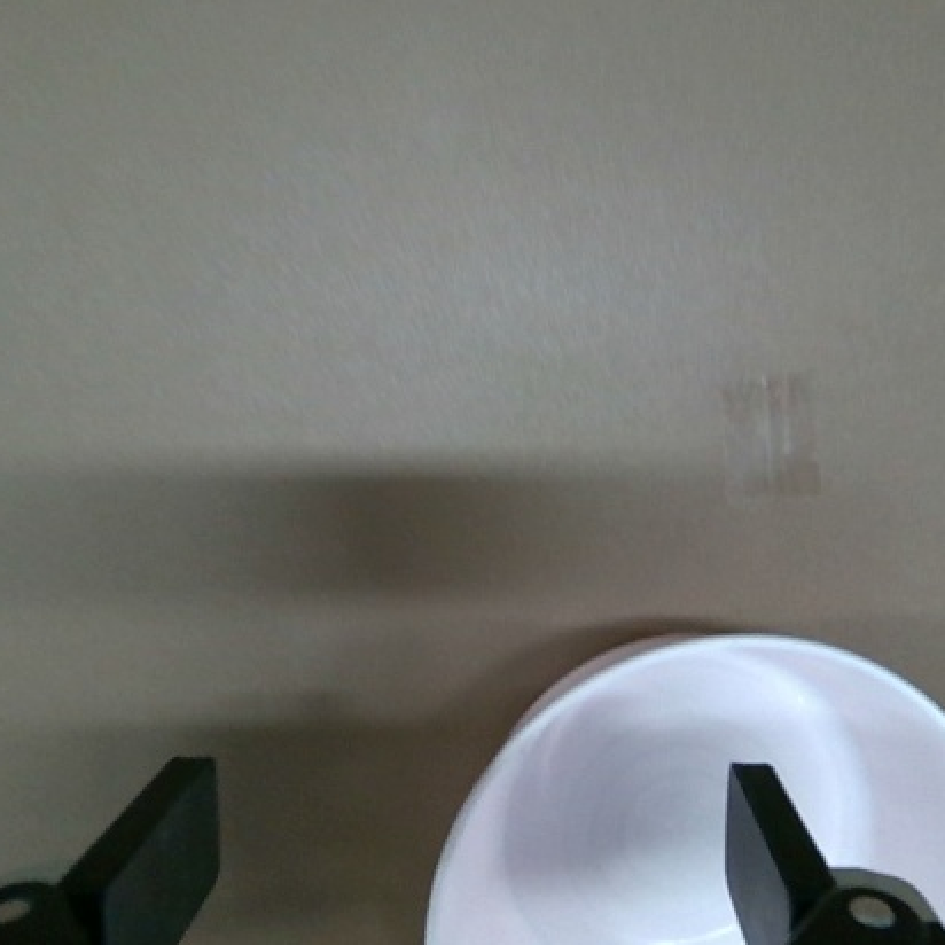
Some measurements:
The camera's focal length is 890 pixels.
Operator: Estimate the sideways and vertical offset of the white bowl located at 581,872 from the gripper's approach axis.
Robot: 2.3 cm to the right; 4.5 cm down
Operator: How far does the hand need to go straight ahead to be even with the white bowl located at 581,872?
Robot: 4.6 cm
